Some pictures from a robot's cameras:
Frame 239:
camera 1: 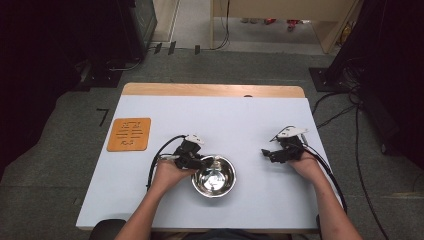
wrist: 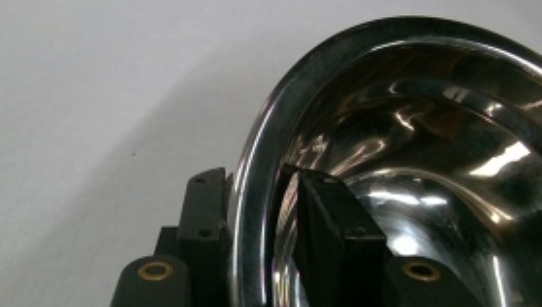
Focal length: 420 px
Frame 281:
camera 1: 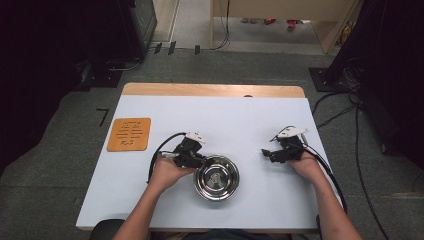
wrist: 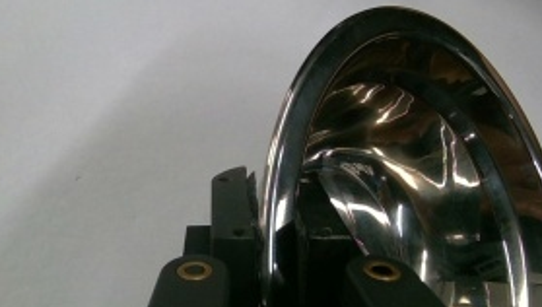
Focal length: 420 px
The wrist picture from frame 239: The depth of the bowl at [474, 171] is 12.8 cm.
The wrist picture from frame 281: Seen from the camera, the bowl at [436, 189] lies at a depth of 17.9 cm.
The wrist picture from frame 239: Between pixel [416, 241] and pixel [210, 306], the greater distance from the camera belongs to pixel [416, 241].
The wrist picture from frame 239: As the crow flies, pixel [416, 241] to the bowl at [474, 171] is 2.7 cm.
